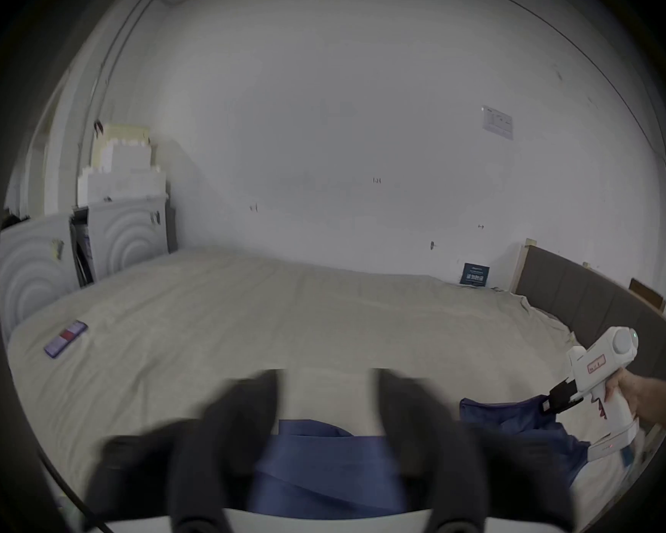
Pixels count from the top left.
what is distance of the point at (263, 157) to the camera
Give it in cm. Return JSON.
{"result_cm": 102.2}
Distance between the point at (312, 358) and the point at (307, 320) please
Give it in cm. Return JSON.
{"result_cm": 14.9}
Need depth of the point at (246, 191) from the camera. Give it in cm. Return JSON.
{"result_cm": 108.5}
